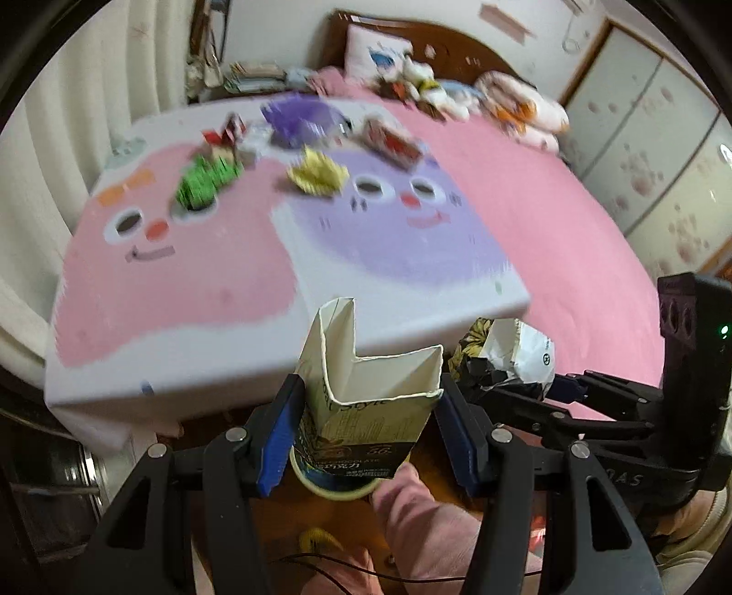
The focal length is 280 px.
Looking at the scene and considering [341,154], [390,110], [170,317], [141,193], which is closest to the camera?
[170,317]

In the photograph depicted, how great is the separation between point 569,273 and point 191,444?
4.149 feet

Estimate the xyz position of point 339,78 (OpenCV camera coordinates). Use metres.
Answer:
(-0.129, -1.122, 1.030)

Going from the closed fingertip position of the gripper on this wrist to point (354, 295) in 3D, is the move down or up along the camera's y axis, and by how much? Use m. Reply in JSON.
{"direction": "up", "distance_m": 0.049}

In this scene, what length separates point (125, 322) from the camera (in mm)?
212

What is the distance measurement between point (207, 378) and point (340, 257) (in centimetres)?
19.3

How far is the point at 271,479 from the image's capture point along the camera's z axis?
67mm

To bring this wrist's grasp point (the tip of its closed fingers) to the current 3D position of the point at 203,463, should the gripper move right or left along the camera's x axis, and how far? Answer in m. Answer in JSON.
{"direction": "left", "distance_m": 0.044}

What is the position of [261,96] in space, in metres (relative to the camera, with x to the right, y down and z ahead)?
(-0.470, -0.962, 0.946)

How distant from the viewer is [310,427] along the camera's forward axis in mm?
105

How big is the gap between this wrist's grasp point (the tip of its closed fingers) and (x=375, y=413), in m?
0.037

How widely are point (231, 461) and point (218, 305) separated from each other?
22.4 centimetres

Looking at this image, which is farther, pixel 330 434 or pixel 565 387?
pixel 565 387

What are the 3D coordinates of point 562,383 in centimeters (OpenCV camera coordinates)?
(13.5, 5.1, 15.4)

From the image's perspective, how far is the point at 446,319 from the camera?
0.316m

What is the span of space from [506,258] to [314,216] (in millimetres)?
299

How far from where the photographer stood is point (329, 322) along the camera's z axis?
0.117 m

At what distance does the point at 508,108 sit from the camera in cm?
128.8

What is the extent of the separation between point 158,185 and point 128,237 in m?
0.106

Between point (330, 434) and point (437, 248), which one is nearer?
point (330, 434)

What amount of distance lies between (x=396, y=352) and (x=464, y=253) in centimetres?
18.1

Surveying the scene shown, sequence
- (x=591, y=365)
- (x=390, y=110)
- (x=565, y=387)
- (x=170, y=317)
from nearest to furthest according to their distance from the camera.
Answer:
(x=565, y=387) < (x=170, y=317) < (x=591, y=365) < (x=390, y=110)

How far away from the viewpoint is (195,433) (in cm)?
67.6

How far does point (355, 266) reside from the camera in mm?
318

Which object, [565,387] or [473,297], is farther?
[473,297]

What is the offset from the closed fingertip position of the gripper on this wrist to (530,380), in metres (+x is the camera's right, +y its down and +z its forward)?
(0.099, 0.008, 0.014)

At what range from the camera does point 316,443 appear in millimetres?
101
